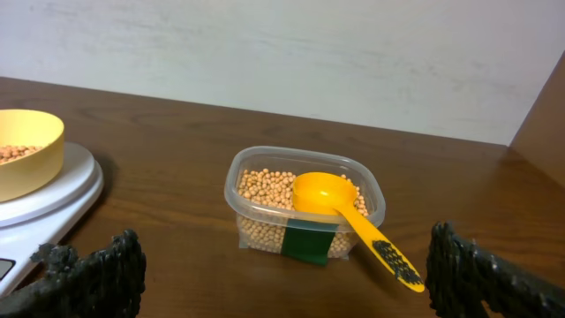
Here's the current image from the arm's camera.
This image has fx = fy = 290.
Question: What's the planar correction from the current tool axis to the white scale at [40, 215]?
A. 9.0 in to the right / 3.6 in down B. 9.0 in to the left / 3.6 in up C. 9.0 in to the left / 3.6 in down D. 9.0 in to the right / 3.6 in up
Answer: C

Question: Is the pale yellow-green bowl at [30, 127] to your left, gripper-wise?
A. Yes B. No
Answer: A

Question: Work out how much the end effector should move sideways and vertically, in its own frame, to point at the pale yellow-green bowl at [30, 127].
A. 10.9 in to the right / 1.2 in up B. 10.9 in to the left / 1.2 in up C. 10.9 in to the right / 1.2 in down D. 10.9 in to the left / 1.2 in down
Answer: D

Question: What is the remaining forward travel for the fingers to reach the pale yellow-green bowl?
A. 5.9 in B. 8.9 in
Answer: B

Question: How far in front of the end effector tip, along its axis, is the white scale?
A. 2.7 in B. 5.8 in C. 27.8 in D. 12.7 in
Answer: B

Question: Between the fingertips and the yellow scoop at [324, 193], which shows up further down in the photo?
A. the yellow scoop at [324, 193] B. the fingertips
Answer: B

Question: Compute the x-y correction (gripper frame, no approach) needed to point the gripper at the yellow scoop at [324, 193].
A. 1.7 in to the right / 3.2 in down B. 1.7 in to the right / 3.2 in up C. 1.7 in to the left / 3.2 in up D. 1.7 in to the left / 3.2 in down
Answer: A

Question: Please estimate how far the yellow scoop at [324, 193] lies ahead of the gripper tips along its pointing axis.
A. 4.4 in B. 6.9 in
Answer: B

